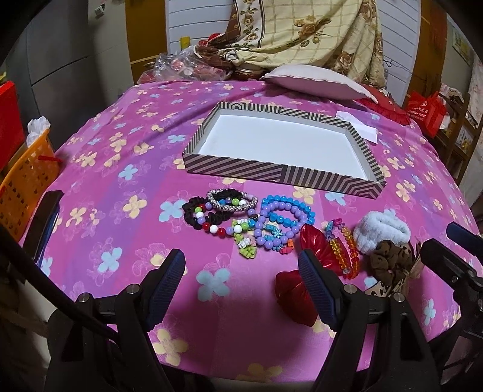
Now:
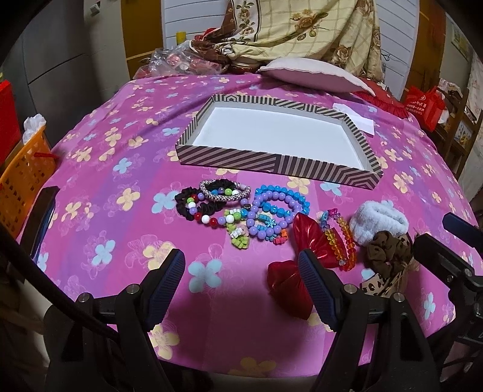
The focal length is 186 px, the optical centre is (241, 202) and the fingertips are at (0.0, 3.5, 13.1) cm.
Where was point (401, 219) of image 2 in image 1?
[403, 229]
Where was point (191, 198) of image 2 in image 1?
[198, 208]
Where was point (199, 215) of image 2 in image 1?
[207, 224]
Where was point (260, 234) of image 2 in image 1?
[268, 244]
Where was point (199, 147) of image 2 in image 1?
[206, 156]
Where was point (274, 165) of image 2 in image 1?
[280, 175]
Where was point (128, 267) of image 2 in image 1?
[135, 275]
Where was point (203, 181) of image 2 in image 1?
[211, 191]
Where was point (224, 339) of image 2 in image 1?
[232, 346]
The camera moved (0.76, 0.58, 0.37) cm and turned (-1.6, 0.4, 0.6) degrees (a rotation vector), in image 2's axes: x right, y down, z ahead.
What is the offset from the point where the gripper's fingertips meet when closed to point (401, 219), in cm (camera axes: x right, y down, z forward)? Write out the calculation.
Match in image 1: (403, 229)
Lens distortion: too large to triangulate
Depth ≈ 17.5 cm
Right of the camera ≈ 20.8 cm
Down from the camera ≈ 2.2 cm
From the fingertips = (right, down, depth) − fingertips = (20.8, 2.2, 17.5) − (0.0, 3.5, 13.1) = (20.8, -1.3, 4.4) cm
Between the fingers? no
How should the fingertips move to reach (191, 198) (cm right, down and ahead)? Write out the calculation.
Match in image 1: (198, 208)
Lens distortion: small
Without the rotation = (198, 208) rotated by (1.6, -0.4, -0.6) degrees = (197, 203)
Parallax in x = 197 − 191 = 6 px, too small to triangulate
Depth ≈ 22.1 cm
Right of the camera ≈ -6.2 cm
Down from the camera ≈ -0.5 cm
From the fingertips = (right, down, depth) − fingertips = (-6.2, -0.5, 22.1) − (0.0, 3.5, 13.1) = (-6.2, -4.0, 9.0) cm
Between the fingers? no
